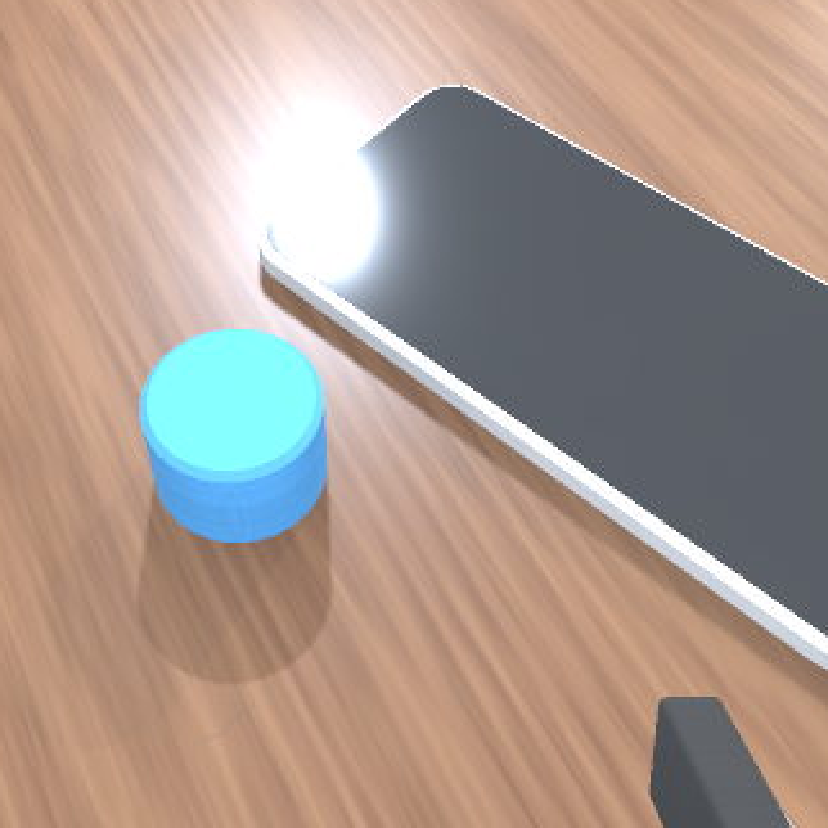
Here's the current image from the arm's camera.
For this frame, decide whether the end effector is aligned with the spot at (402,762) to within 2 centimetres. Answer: No.
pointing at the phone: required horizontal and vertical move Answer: You'd go 8.4 centimetres right and 0.1 centimetres up.
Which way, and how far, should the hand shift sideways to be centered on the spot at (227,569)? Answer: It's 0.3 centimetres left.
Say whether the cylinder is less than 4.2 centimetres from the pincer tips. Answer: No.
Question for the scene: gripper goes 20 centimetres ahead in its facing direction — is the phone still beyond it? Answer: No.
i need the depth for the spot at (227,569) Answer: 25.2 centimetres from the camera.
